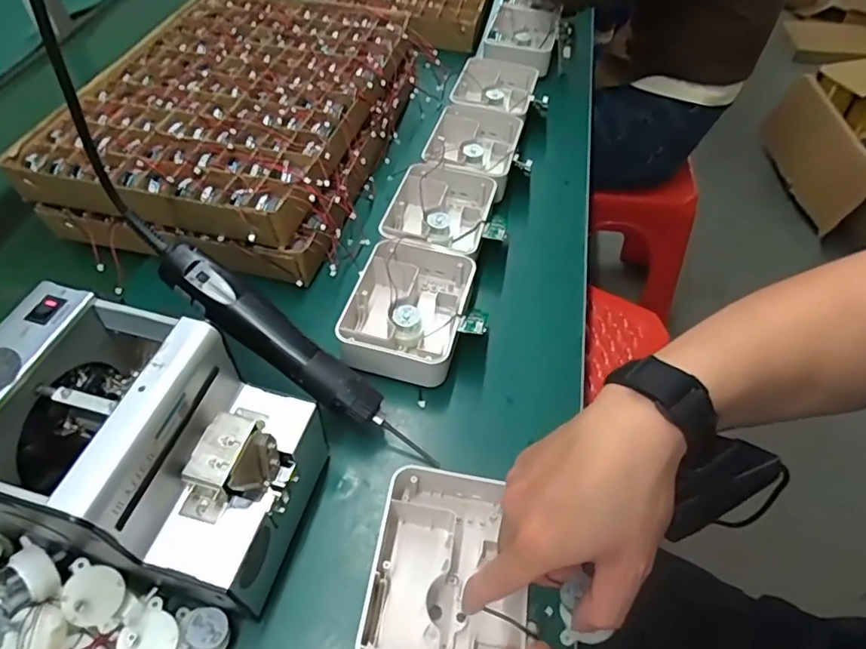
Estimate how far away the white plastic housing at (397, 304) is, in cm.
50.7
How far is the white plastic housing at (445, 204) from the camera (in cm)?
58.5
